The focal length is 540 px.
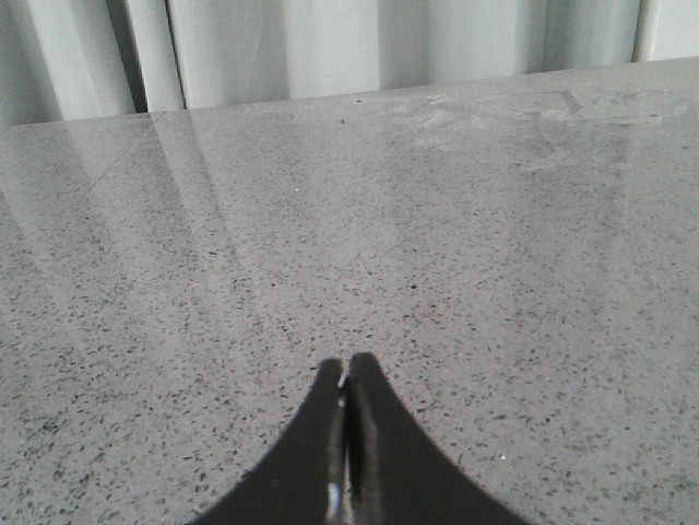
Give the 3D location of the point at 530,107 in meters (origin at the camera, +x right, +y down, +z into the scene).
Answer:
(0.175, -0.135, 0.515)

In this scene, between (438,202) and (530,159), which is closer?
(438,202)

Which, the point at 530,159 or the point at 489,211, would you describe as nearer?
the point at 489,211

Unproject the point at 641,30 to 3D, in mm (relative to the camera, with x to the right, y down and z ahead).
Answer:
(334, -248, 613)

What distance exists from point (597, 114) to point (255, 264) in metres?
0.34

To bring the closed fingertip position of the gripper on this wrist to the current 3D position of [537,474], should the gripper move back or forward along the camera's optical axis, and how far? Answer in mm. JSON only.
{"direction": "forward", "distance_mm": 56}

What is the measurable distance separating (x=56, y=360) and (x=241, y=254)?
0.11m

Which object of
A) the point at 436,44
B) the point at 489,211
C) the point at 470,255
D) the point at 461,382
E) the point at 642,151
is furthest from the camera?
the point at 436,44

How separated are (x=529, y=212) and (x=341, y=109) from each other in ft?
0.98

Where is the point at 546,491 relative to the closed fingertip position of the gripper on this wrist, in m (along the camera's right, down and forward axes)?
(0.059, 0.043, 0.051)

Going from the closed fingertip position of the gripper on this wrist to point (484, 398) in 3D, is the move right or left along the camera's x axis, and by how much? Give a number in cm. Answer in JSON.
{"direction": "right", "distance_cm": 4.9}

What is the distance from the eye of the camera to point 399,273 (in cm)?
28.2

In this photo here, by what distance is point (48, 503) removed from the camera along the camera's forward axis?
0.18 metres

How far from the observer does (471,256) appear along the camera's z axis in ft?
0.95

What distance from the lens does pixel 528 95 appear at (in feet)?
1.80

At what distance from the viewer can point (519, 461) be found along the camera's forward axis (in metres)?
0.18

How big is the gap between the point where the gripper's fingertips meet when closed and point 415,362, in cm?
11.0

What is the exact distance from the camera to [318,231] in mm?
333

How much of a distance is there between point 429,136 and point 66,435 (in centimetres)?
36.2

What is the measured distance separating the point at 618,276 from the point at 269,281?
175 millimetres

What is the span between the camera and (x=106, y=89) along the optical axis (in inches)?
24.45

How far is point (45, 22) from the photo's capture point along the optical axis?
589 millimetres

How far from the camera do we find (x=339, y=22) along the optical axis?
60.3cm

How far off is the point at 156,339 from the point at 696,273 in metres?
0.26

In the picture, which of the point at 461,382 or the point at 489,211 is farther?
the point at 489,211

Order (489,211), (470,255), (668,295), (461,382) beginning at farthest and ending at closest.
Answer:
(489,211)
(470,255)
(668,295)
(461,382)

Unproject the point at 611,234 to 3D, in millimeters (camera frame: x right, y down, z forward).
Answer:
(145, -8, 297)
